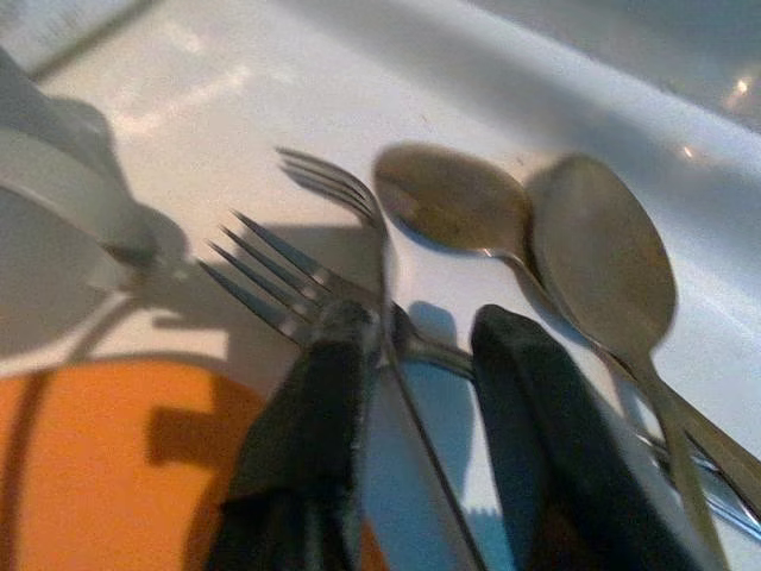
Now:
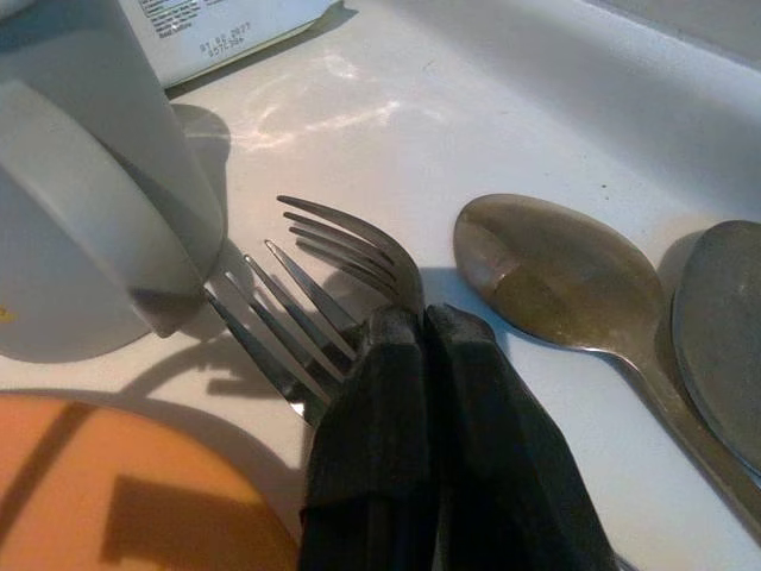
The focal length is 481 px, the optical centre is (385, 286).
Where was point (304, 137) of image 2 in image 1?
[169, 113]
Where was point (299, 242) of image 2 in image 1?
moved
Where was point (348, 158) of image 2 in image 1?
[214, 127]
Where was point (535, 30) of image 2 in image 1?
out of view
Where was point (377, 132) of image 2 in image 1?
[234, 99]
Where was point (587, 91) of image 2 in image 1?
[397, 41]
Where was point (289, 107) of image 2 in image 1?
[147, 86]
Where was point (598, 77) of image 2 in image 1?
[402, 29]
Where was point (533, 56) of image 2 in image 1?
[351, 13]
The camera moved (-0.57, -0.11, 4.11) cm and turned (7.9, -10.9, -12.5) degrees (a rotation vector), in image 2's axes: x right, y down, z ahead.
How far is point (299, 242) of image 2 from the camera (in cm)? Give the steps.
Same point in image 1: it moved, so can't triangulate
Estimated depth ≈ 15.0 cm
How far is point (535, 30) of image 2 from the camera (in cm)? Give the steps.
Same point in image 1: out of view, so can't triangulate
Estimated depth ≈ 16.3 cm
